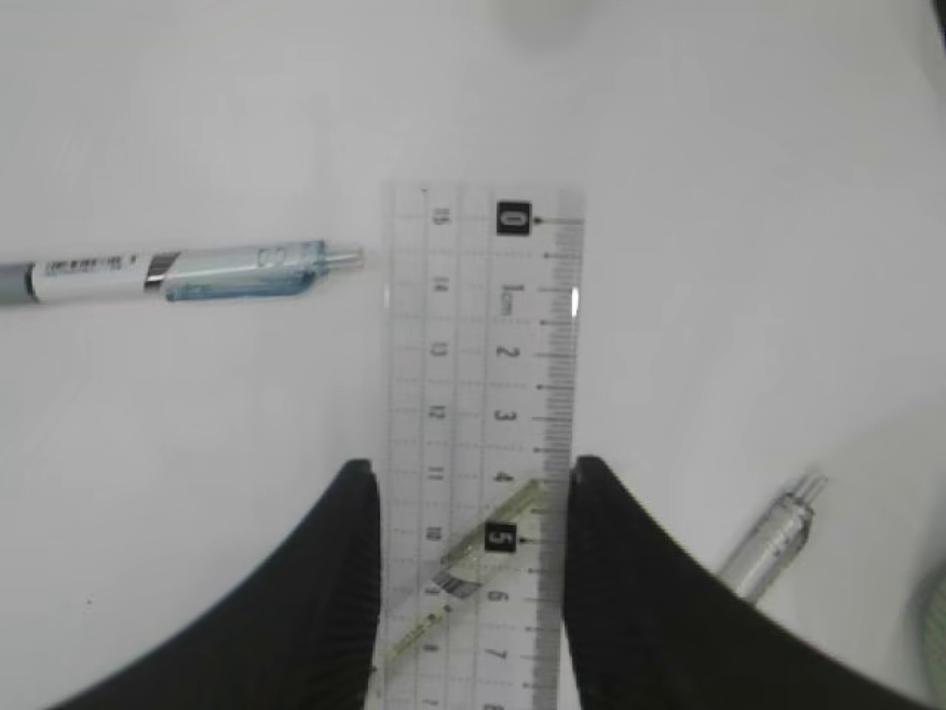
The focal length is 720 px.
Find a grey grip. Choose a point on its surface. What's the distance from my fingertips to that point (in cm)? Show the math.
Where the fingertips would meet: pixel (469, 479), depth ≈ 12.1 cm
Grey grip: pixel (15, 274), depth ≈ 21.5 cm
Ahead = object depth - fingertip depth = 21.5 - 12.1 = 9.4 cm
Right of the fingertips ≈ -13.4 cm
Down from the fingertips ≈ -4.1 cm
Straight-line distance = √(ahead² + right² + down²) = √(9.4² + (-13.4)² + (-4.1)²) = 16.9 cm
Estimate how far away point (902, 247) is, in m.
0.246
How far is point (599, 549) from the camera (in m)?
0.089
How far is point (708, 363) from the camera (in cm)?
24.2
